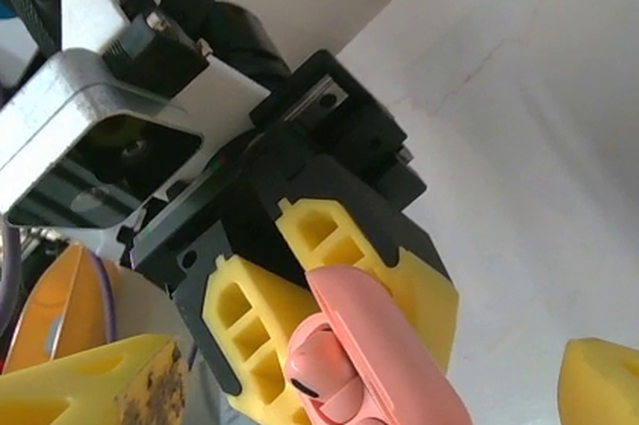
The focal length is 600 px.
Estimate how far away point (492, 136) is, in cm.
43.1
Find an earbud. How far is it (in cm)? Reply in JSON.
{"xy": [321, 371], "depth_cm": 13.6}
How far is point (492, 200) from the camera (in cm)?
40.2
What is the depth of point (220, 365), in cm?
16.7
